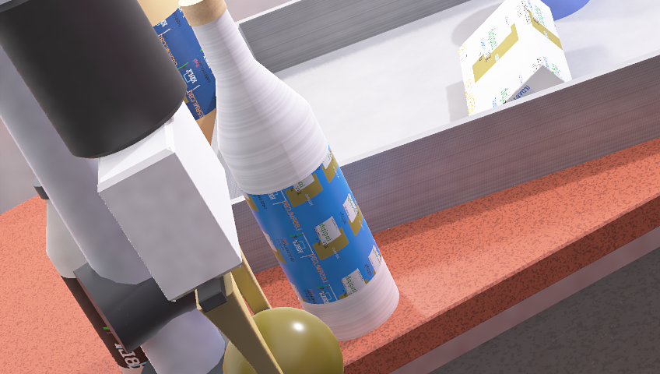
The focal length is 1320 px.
How far does the box at pixel (x=512, y=55) sit from the spot at (x=566, y=202)?
Answer:
0.169 m
The spot at (x=438, y=41) or the box at pixel (x=512, y=55): which one is farther away from the camera?
Answer:
the spot at (x=438, y=41)
Please give distance of the spot at (x=236, y=2) from the bottle at pixel (x=293, y=183).
Answer:
0.703 m
Who is nearer to the camera, the spot at (x=219, y=184) or the bottle at pixel (x=293, y=183)?
Answer:
the spot at (x=219, y=184)
In terms of distance from the camera, by what margin does the spot at (x=236, y=2) exceed the spot at (x=566, y=202)?
Answer:
0.549 m
